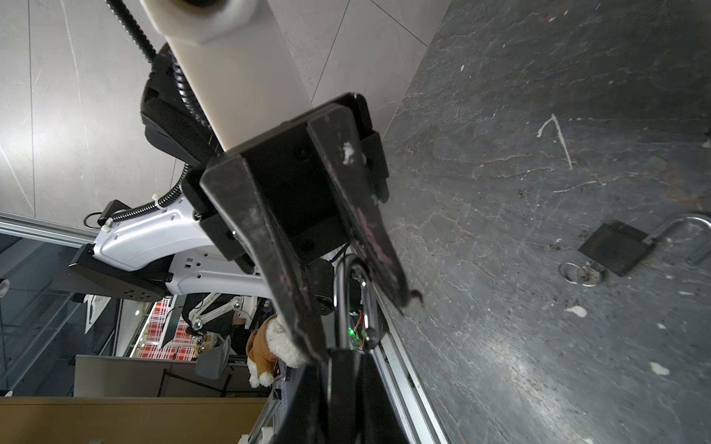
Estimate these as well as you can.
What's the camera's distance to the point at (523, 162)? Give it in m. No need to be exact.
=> The camera is 0.29 m from the point at (523, 162).
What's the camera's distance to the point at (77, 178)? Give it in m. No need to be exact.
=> The camera is 0.56 m from the point at (77, 178).
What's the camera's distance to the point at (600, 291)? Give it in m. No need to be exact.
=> The camera is 0.21 m from the point at (600, 291).
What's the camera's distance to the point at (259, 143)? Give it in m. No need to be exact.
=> The camera is 0.10 m from the point at (259, 143).
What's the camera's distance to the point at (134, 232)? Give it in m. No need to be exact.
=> The camera is 0.29 m from the point at (134, 232).
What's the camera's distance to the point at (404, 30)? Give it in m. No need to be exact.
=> The camera is 0.58 m from the point at (404, 30).
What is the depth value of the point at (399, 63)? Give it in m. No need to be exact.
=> It's roughly 0.61 m from the lens.
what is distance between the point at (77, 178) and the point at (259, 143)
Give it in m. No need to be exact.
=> Somewhere around 0.73 m.
